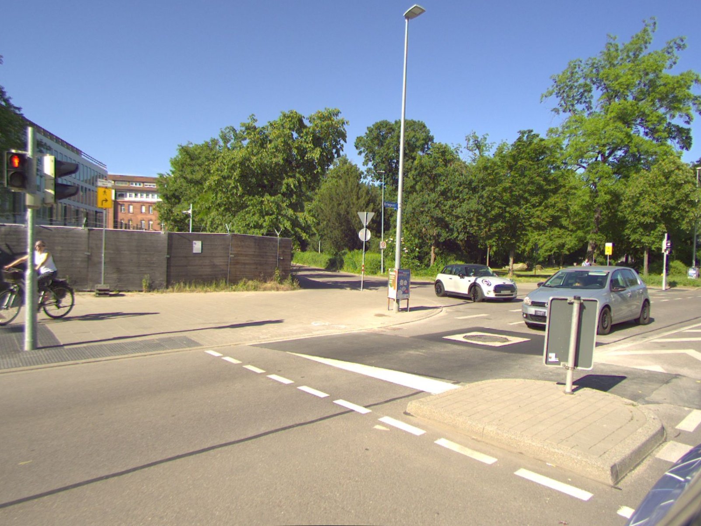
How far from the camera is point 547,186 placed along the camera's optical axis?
117 ft

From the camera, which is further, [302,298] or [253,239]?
[253,239]

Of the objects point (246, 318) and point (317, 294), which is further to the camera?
point (317, 294)

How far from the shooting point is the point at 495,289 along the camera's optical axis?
54.2 feet

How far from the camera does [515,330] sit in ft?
33.4

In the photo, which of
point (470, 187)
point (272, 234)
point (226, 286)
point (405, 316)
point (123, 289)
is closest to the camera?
point (405, 316)

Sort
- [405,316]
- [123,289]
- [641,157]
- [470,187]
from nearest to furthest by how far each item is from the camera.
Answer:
[405,316] → [123,289] → [470,187] → [641,157]

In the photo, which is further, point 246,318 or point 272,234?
point 272,234

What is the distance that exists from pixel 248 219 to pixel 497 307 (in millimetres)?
11029

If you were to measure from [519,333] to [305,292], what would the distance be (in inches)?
379

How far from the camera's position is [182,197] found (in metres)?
38.2

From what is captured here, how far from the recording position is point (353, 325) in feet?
34.4

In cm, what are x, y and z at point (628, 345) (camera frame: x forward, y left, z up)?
(817, -504, -144)

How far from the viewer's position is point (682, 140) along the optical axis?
39313mm

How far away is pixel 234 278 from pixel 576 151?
32.9m

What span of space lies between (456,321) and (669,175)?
30.4m

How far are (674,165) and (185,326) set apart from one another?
117 feet

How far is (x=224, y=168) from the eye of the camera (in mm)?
19080

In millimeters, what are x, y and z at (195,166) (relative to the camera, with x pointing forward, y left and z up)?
(36806, 13379, 8002)

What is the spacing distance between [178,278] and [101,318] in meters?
6.10

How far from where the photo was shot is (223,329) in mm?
9172

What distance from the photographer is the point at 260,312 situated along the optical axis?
11.6 meters

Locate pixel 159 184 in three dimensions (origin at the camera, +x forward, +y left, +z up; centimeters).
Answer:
(6915, 3110, 1231)
